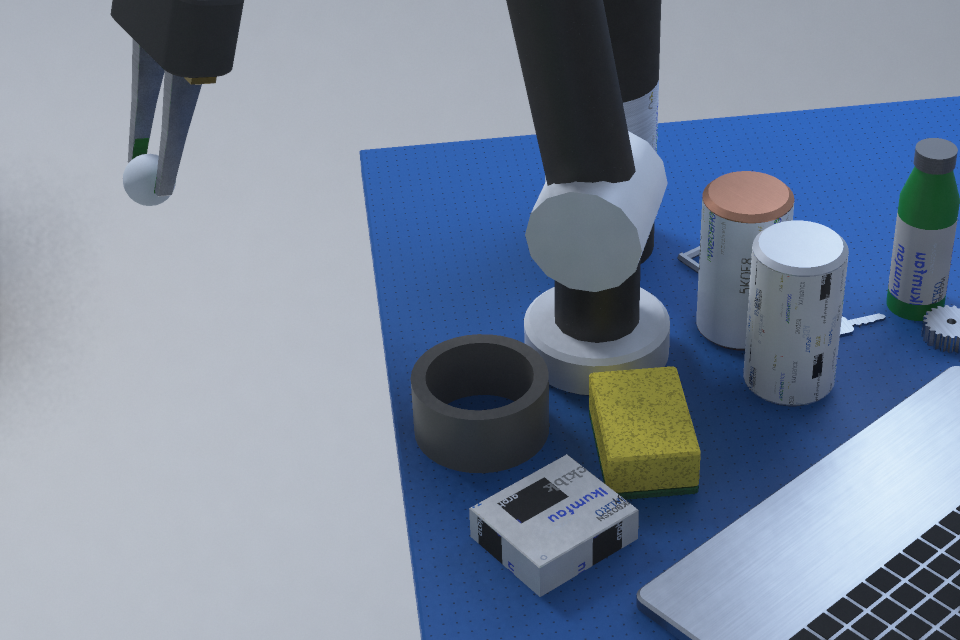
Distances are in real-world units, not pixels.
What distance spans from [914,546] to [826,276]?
193 mm

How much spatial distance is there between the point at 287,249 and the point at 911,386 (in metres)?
1.808

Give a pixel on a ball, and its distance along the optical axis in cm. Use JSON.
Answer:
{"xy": [142, 180], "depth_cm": 136.0}

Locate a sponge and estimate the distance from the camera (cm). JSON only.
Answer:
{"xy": [644, 433], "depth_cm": 122.4}

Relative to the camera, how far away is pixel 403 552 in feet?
7.916

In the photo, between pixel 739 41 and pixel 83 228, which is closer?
pixel 83 228

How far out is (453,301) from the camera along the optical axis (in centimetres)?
141.7

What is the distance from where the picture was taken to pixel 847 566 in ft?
3.780

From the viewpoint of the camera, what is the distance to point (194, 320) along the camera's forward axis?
9.345 feet

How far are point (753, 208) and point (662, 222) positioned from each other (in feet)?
0.700

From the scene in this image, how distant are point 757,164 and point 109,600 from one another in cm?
118.5

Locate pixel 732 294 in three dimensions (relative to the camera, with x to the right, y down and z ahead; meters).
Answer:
(0.185, -0.019, 1.322)

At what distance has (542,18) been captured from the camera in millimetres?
1166

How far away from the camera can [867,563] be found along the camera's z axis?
3.785 feet

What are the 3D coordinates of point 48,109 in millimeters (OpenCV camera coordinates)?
(-813, -396, 3403)

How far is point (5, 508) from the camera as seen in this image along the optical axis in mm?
2509

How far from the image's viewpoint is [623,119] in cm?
123.0

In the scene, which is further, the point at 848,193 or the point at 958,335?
the point at 848,193

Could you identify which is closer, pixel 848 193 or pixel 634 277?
pixel 634 277
